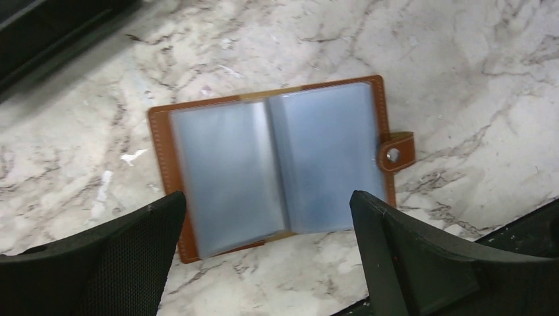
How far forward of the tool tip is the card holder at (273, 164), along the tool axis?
The forward offset of the card holder at (273, 164) from the gripper's fingertips along the tool axis is 41 mm.
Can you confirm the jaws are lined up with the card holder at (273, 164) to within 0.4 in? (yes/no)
no
